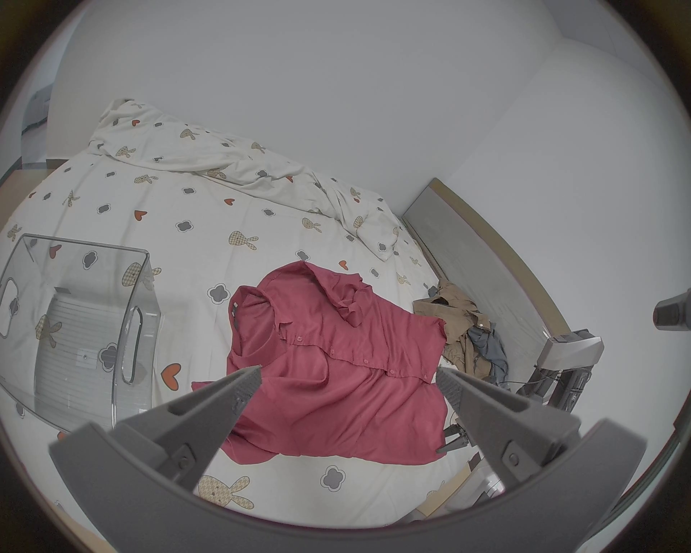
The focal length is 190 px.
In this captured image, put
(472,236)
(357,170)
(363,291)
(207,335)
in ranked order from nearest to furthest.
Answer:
(207,335) < (363,291) < (472,236) < (357,170)

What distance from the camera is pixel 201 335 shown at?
0.274 metres

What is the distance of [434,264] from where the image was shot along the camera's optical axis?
1.122 meters

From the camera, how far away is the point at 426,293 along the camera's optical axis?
0.831m

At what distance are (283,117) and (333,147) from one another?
0.320 m

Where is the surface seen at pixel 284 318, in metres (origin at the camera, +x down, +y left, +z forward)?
(0.086, 0.126, 0.377)

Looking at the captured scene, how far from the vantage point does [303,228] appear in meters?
0.647

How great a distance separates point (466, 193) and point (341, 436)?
1499mm

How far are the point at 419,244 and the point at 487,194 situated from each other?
1.924ft

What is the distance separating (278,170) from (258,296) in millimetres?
589

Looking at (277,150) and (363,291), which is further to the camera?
(277,150)

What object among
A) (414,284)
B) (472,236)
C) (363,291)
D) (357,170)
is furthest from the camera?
(357,170)

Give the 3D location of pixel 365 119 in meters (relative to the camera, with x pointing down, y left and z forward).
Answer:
(-0.869, -0.109, 0.832)

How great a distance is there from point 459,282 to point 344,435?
0.980 metres

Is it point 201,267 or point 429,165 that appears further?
point 429,165

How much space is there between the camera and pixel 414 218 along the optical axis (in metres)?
1.341

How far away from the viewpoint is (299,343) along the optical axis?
36.4cm

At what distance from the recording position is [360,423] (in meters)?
0.304

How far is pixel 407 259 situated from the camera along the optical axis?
3.133ft

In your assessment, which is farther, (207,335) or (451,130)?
(451,130)

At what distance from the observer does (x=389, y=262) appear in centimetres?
81.5

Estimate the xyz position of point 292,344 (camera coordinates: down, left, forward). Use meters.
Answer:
(0.134, 0.107, 0.358)

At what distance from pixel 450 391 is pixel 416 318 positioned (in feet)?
1.907
